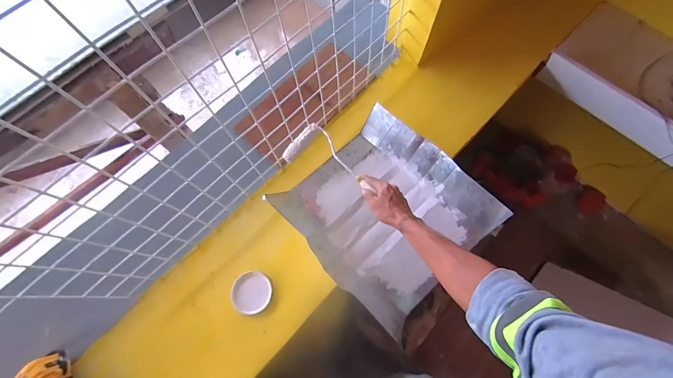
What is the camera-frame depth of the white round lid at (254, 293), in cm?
68.9
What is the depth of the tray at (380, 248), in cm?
69.5
